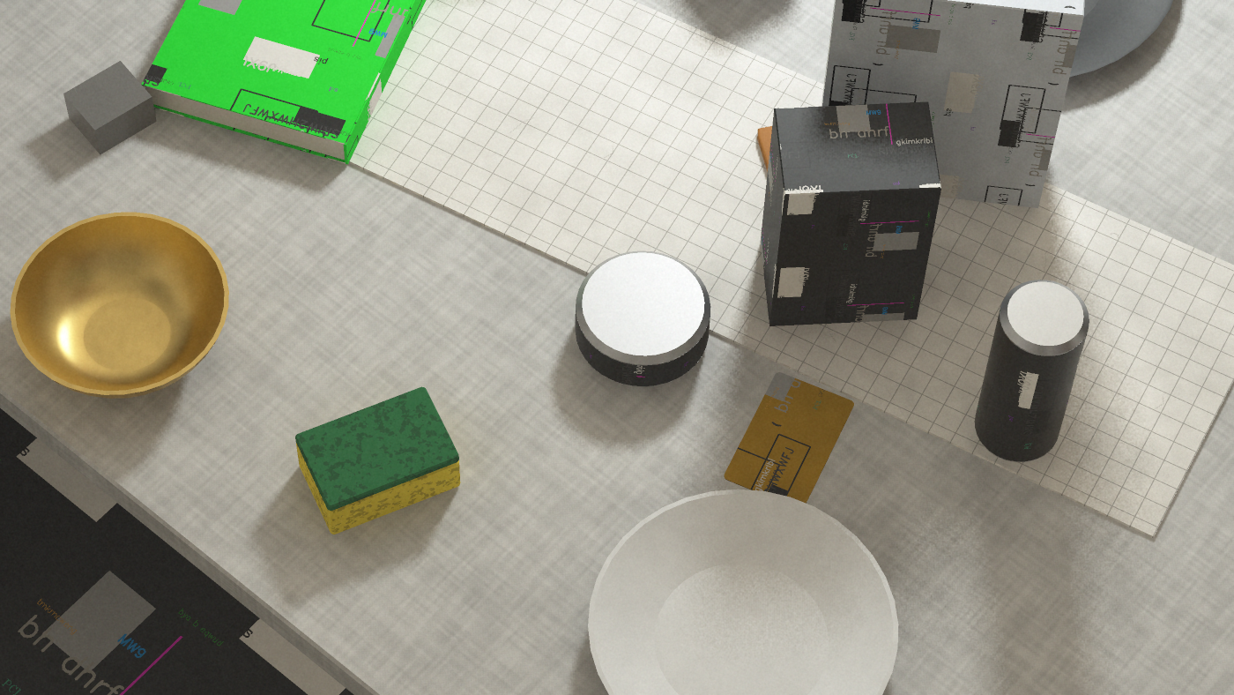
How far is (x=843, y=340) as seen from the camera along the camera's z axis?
1941 mm

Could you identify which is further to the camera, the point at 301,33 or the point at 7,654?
the point at 7,654

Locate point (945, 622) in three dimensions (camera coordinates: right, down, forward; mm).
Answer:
(198, 166, 1838)

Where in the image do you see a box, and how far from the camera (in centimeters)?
(849,212), 184.0 centimeters

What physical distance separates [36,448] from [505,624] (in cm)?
97.3

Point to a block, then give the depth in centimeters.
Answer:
[110, 107], 199.6 centimeters

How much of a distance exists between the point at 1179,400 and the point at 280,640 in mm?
957

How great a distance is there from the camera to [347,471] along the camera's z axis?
184.3 cm

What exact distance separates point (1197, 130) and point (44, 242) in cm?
76.2

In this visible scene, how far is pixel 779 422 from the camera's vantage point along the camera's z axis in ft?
6.264

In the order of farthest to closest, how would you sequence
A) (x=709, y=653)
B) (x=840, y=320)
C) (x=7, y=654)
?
(x=7, y=654) → (x=840, y=320) → (x=709, y=653)

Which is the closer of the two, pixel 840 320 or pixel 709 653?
pixel 709 653

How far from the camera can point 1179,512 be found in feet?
6.171

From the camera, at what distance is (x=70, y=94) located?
2001 mm

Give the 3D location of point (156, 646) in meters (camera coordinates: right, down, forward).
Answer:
(-0.392, 0.254, 2.592)

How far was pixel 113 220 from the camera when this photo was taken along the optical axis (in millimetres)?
1935

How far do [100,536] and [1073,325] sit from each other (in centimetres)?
113.2

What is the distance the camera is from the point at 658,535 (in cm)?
184.4

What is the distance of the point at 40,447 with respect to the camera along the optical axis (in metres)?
2.693
